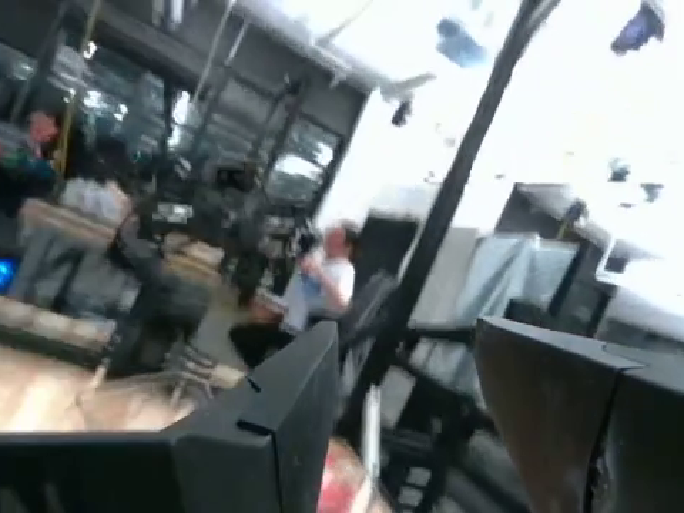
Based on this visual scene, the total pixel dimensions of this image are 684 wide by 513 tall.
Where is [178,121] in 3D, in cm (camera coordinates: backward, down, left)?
(-362.7, -104.2, 126.1)

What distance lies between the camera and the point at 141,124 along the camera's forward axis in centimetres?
356.2

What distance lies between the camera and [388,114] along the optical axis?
4132mm

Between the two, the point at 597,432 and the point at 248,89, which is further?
the point at 248,89

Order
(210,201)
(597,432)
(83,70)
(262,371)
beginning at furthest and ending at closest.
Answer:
(83,70), (210,201), (262,371), (597,432)

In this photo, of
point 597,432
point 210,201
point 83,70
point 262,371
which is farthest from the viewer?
point 83,70

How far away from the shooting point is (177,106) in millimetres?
3629

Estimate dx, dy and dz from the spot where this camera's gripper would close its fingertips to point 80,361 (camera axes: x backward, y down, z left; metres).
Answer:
(-0.580, 0.134, 0.399)

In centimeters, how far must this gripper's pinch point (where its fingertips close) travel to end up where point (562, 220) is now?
463.9

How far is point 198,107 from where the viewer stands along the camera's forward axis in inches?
144.56

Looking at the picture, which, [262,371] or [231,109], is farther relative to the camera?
[231,109]

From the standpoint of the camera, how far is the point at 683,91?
8.692 feet

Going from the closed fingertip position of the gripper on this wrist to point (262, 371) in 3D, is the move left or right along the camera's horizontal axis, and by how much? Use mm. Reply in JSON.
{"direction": "left", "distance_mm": 28}

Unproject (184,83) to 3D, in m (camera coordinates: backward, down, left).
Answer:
(-3.641, -1.347, 1.223)

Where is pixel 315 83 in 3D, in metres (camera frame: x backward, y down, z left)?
(-4.040, -1.507, 0.227)

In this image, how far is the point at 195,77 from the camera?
12.016 feet

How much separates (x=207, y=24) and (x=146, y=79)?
65.0 cm

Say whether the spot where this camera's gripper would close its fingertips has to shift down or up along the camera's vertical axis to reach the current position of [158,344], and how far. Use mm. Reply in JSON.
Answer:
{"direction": "down", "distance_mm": 105}

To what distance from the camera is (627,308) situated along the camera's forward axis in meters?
4.01

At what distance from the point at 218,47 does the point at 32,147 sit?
60.71 inches

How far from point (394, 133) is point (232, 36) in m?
1.55

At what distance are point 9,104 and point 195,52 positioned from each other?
1339 millimetres

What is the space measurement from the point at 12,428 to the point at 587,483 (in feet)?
1.83

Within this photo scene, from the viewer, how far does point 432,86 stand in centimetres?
369.0

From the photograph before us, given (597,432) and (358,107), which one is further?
(358,107)

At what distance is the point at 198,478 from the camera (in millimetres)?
41

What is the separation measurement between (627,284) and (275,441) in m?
4.78
